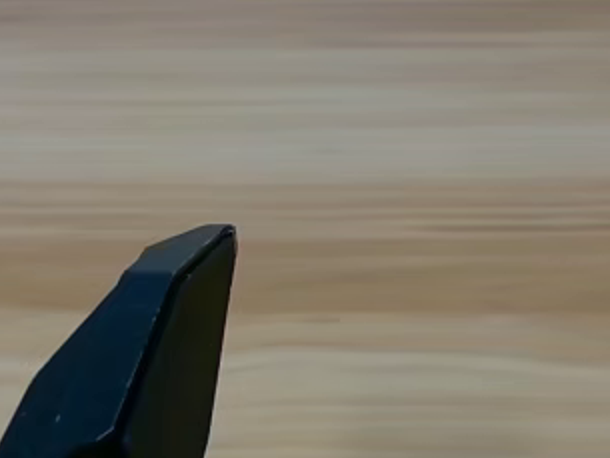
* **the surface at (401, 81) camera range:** 321 mm
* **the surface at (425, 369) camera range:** 226 mm
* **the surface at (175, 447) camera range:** 102 mm
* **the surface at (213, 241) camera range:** 122 mm
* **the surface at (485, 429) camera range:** 209 mm
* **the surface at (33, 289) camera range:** 279 mm
